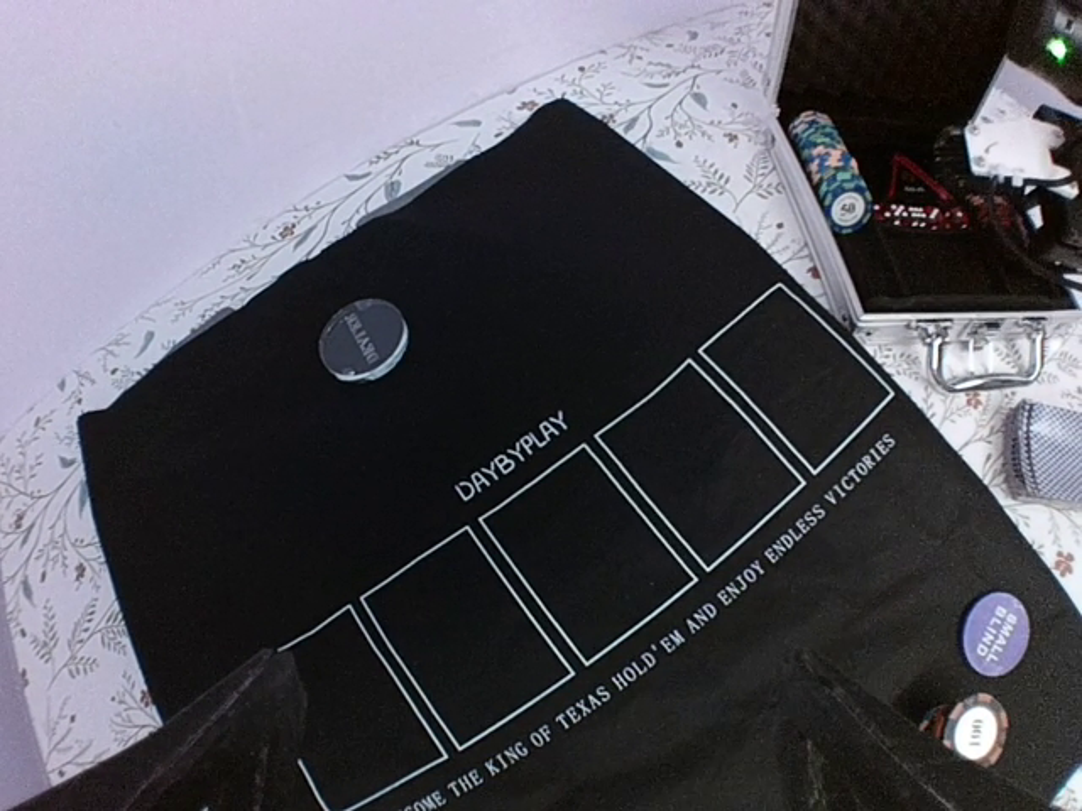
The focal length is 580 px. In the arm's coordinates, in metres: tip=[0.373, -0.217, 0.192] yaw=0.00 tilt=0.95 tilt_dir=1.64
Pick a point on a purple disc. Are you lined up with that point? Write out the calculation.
Purple disc: pixel (998, 620)
Where the gripper would land if it went straight down: (575, 688)
Error right in the image ≈ 0.235 m
Error up in the image ≈ 0.005 m
Image right, in the arm's axes = (cos(yaw), sin(yaw)) = (cos(0.00), sin(0.00)) = (1.000, 0.000)
Image up, in the arm's axes = (-sin(yaw), cos(yaw)) = (0.000, 1.000)
Move = error right · image right + error up · image up = 0.235 · (1.000, 0.000) + 0.005 · (0.000, 1.000) = (0.235, 0.005) m
Goal = tip + move = (0.373, -0.217) + (0.235, 0.005) = (0.608, -0.212) m
Length of the move = √(0.235² + 0.005²) = 0.235 m
Lined up (within 0.02 m)? 0.235 ≥ 0.02, so no
